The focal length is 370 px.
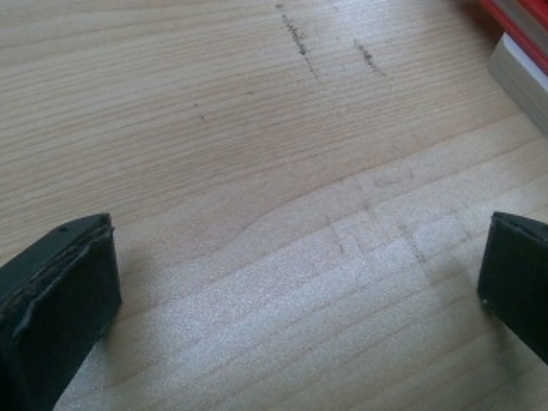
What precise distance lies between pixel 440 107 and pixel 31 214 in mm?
133

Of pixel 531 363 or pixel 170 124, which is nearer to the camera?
pixel 531 363

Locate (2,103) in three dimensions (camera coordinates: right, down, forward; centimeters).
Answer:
(-9.3, -3.5, 12.2)

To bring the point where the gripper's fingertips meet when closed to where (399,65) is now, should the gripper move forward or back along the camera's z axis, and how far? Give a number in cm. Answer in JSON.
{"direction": "forward", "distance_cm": 2.0}

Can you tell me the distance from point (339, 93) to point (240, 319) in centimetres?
8.1

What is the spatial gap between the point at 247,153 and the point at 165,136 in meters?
0.027

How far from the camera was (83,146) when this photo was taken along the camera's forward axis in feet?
0.379

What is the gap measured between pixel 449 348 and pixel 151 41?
0.138 metres

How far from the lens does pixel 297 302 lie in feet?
0.315

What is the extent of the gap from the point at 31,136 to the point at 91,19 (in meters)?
0.056

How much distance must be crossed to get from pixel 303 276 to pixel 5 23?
0.149 metres

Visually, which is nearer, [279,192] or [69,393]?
[69,393]

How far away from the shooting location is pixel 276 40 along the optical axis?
138mm

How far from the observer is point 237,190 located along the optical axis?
110 mm

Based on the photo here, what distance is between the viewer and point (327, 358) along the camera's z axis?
0.090m

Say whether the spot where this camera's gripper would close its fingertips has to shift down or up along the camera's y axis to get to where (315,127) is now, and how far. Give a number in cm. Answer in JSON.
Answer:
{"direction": "up", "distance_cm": 3.3}

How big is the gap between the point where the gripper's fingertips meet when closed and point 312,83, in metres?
0.053

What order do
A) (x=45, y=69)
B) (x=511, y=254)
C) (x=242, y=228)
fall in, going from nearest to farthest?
1. (x=511, y=254)
2. (x=242, y=228)
3. (x=45, y=69)

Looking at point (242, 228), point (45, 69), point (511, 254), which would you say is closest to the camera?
point (511, 254)

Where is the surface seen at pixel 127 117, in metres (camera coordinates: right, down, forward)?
(-0.049, -0.029, 0.121)

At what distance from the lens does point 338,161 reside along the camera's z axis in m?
0.115

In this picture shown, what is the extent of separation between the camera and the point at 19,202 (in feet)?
0.350

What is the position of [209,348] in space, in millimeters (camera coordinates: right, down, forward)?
(-16, 35, 91)

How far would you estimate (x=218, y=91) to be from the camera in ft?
0.415

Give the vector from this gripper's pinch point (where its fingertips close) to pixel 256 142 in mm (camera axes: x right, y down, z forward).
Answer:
(-11, -27, 4)

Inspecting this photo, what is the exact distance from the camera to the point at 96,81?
0.127m

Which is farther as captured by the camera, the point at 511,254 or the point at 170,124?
the point at 170,124
